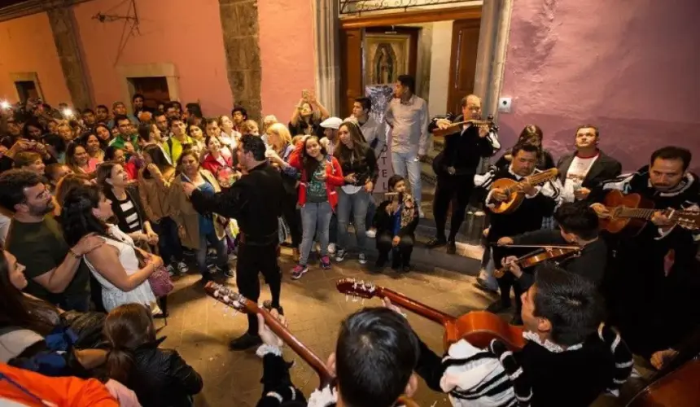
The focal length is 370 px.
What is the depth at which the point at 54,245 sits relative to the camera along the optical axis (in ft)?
8.80

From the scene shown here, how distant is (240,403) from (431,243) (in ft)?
10.2

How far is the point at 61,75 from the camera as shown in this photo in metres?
11.0

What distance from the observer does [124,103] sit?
995cm

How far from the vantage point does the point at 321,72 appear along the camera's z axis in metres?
6.57

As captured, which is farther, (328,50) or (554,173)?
(328,50)

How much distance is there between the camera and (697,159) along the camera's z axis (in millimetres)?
4070

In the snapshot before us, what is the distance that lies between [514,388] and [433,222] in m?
3.99

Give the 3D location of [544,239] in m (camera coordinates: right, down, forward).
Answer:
(1.73, 0.32, 3.27)

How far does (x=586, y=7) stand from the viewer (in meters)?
4.31

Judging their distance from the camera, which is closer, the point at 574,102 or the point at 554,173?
the point at 554,173

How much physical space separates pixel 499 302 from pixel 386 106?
3.64m

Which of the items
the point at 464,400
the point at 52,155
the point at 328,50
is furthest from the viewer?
the point at 328,50

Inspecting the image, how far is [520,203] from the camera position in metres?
3.57

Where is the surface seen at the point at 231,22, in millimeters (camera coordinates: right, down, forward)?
(-2349, -3593, 7297)

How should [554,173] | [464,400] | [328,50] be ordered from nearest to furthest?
[464,400]
[554,173]
[328,50]

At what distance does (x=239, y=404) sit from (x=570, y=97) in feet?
16.4

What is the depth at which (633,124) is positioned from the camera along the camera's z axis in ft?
14.2

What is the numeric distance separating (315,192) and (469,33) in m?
3.49

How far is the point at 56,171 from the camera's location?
3.96 meters

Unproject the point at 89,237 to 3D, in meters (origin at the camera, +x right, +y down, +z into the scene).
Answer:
(-1.74, 0.23, 2.47)

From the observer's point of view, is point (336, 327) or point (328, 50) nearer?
point (336, 327)

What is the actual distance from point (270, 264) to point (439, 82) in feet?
26.0
